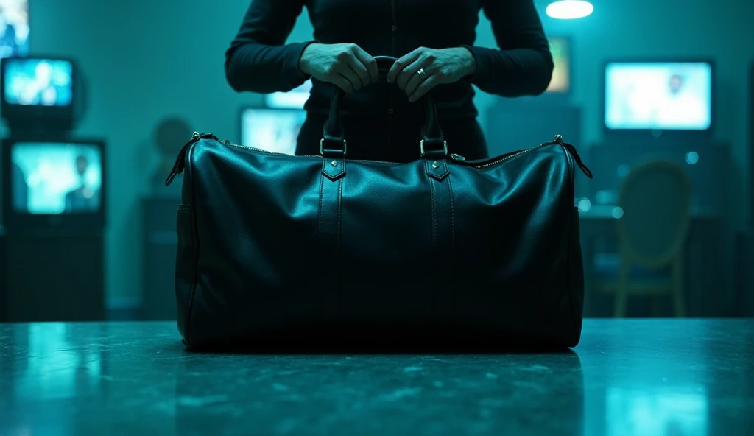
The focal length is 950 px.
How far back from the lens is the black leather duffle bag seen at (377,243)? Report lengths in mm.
1238 mm.
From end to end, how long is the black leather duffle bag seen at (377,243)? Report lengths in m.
0.524 m.
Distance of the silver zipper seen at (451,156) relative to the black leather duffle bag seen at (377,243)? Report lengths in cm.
16.1 cm.
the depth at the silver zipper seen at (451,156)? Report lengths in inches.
50.7 in.
